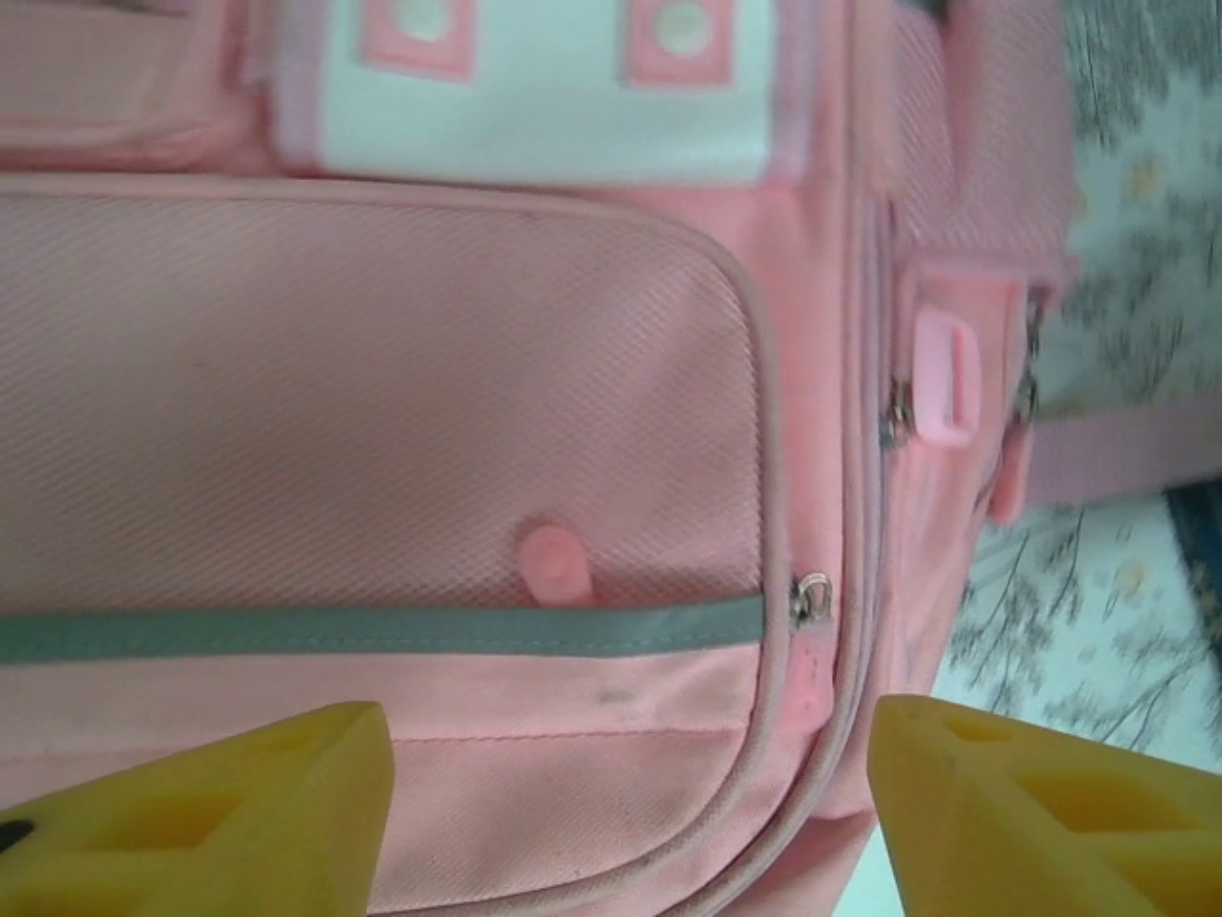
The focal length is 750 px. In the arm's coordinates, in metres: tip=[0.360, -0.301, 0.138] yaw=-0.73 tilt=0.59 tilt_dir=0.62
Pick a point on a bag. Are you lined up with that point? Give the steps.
Bag: at (600, 463)
Where the gripper would land: (590, 666)
Offset right in the image ≈ 0.003 m
Offset up in the image ≈ 0.042 m
Image right, in the arm's axes = (cos(yaw), sin(yaw)) = (cos(-0.73), sin(-0.73)) = (0.745, -0.667)
Image up, in the arm's axes = (-sin(yaw), cos(yaw)) = (0.667, 0.745)
Move = offset right · image right + offset up · image up = 0.003 · (0.745, -0.667) + 0.042 · (0.667, 0.745) = (0.030, 0.029) m
New position = tip + move = (0.360, -0.301) + (0.030, 0.029) = (0.390, -0.272) m
Length of the move = √(0.030² + 0.029²) = 0.042 m
Lined up (within 0.02 m)? 0.042 ≥ 0.02, so no
